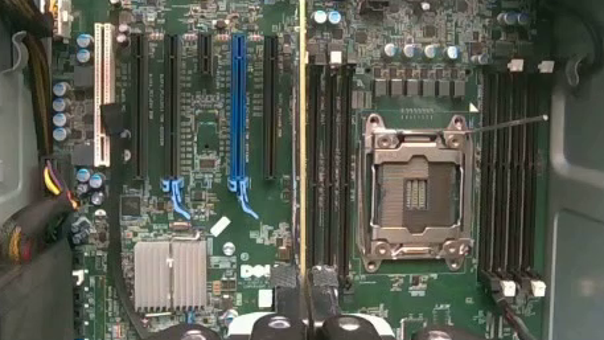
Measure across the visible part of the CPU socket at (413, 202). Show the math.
Real span ~ 8.3 cm
Endpoints: (413, 258), (415, 129)
Span in the image = sqrt((415 - 413)**2 + (258 - 129)**2) = 129 px
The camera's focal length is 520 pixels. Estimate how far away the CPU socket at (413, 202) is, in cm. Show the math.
Depth = focal length * real span / span in the image = 520 * 8.3 / 129 = 33.5 cm
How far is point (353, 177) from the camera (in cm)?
33.6
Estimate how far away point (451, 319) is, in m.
0.34
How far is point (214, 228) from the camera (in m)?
0.33
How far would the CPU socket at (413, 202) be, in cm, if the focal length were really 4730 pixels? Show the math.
Depth = focal length * real span / span in the image = 4730 * 8.3 / 129 = 304.3 cm
